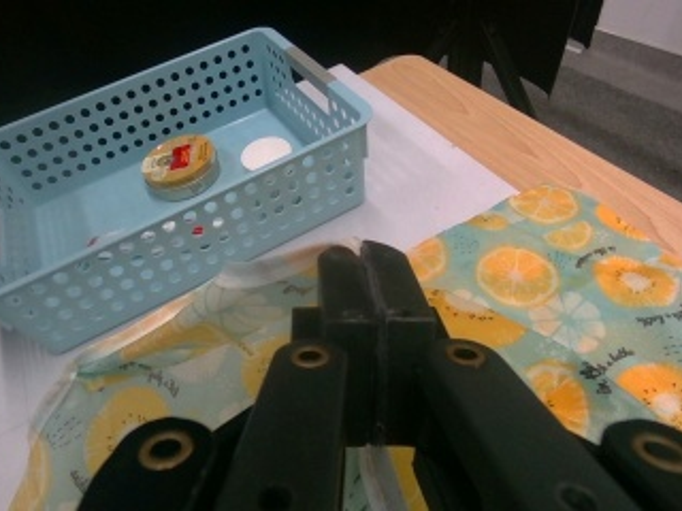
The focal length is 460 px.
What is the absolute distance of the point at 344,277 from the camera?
0.097 metres

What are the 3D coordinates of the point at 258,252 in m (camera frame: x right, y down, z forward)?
(-0.064, -0.002, 0.357)

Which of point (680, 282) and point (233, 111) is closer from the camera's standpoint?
point (680, 282)

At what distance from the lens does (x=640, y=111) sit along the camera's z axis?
140.3cm

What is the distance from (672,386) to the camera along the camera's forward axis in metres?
0.258

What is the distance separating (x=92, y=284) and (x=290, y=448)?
0.943 ft

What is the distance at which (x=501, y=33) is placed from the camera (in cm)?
134.4

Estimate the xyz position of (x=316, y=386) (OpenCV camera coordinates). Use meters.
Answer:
(-0.004, 0.019, 0.066)

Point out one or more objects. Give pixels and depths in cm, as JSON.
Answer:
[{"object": "bag", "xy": [591, 288], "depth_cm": 30.3}]

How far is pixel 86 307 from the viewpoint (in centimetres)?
30.6

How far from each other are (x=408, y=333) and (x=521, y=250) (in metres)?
0.272

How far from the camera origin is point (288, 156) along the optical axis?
309 mm

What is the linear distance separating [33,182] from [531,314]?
0.443 m

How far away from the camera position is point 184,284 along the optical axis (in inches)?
13.34

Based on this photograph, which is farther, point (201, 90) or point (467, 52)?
point (467, 52)

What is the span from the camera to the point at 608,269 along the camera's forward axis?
30.9 centimetres

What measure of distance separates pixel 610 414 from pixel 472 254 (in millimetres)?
127

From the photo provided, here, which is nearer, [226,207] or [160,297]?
[226,207]
